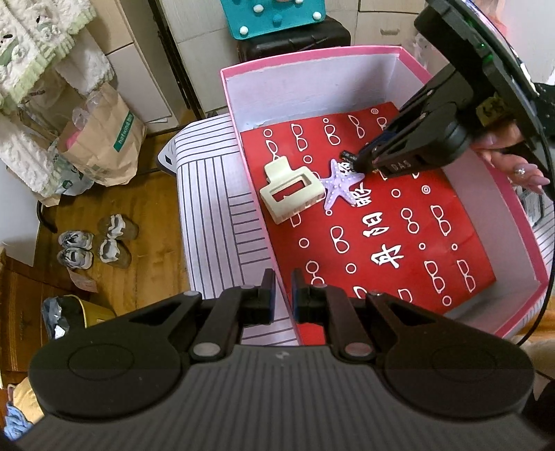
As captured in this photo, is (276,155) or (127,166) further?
(127,166)

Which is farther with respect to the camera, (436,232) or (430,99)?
(436,232)

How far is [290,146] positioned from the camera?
0.28 metres

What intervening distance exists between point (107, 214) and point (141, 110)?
533 millimetres

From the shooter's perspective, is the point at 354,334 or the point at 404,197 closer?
the point at 354,334

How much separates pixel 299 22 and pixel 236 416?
88.3 centimetres

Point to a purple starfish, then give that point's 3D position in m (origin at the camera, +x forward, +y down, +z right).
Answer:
[342,184], at (0.261, -0.032, 0.063)

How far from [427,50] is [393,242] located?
3.647 feet

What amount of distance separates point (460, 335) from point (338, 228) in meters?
0.19

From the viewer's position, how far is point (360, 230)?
0.802ft

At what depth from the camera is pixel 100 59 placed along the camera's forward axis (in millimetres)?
690

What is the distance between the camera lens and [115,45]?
0.71 m

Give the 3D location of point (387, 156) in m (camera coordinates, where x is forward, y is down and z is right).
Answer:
(0.174, -0.043, 0.077)

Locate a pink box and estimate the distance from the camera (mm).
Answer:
(312, 61), 235 mm

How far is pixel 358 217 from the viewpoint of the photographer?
0.820 feet

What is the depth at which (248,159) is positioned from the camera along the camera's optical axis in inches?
10.81

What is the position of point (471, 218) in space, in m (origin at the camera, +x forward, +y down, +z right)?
(0.218, 0.003, 0.198)

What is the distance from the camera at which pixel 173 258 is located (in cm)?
96.2

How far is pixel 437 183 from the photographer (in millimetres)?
245
